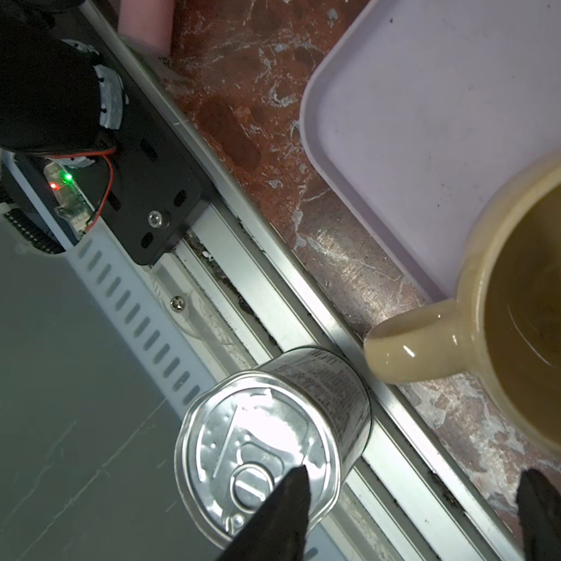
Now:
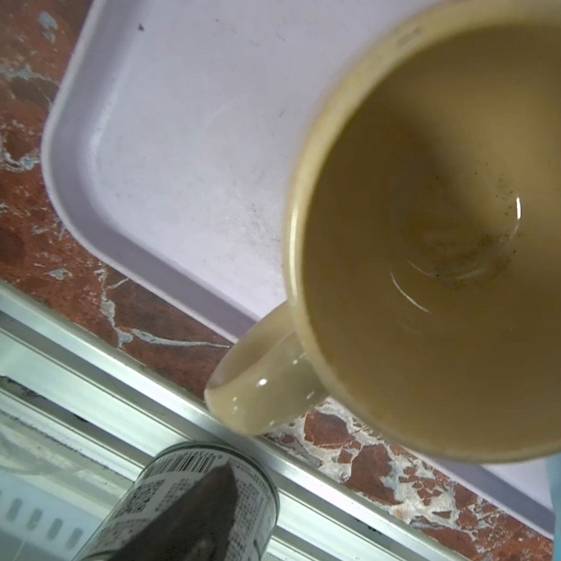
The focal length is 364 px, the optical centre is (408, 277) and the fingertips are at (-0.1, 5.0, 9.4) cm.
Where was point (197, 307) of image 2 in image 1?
[373, 229]
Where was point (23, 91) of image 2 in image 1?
[300, 56]
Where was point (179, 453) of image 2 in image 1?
[306, 351]
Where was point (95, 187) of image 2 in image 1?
[324, 123]
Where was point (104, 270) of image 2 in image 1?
[305, 187]
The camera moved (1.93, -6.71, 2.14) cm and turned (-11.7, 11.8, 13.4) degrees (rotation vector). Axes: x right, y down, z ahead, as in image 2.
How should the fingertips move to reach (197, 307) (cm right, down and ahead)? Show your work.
In image 1: (373, 229)
Lens distortion: small
With the camera's turn undone = (373, 229) rotated by (11.7, -11.8, -13.4) degrees = (271, 166)
Shift in y = 166 − 307 = -141 px
Pixels from centre = 166 − 277 = -111 px
Depth = (focal length × move down − pixels from centre × move ahead) ÷ shift = (364 × (-6.71) − (-111) × 2.14) ÷ (-141) = (-2442.44 − (-237.54)) ÷ (-141) = -2204.9 ÷ (-141) = 15.6 cm
Right of the camera = (x − centre x) × depth ÷ focal length = (197 − 408) × 15.6 ÷ 364 = -9.0 cm
Down from the camera = (y − centre y) × depth ÷ focal length = (307 − 277) × 15.6 ÷ 364 = 1.3 cm
Offset = (right, down, depth) − fingertips = (-9.0, 1.3, 15.6) − (-0.1, 5.0, 9.4) = (-8.9, -3.7, 6.2) cm
Is that point where the fingertips would close? no
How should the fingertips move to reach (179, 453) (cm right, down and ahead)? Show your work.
In image 1: (306, 351)
Lens distortion: small
With the camera's turn undone = (306, 351) rotated by (11.7, -11.8, -13.4) degrees = (237, 310)
Shift in y = 310 − 453 = -143 px
Pixels from centre = 310 − 277 = 33 px
Depth = (focal length × move down − pixels from centre × move ahead) ÷ shift = (364 × (-6.71) − 33 × 2.14) ÷ (-143) = (-2442.44 − 70.62) ÷ (-143) = -2513.06 ÷ (-143) = 17.6 cm
Right of the camera ≈ -11.1 cm
Down from the camera ≈ 8.0 cm
Offset = (right, down, depth) − fingertips = (-11.1, 8.0, 17.6) − (-0.1, 5.0, 9.4) = (-11.0, 3.0, 8.2) cm
Is that point where the fingertips would close? no
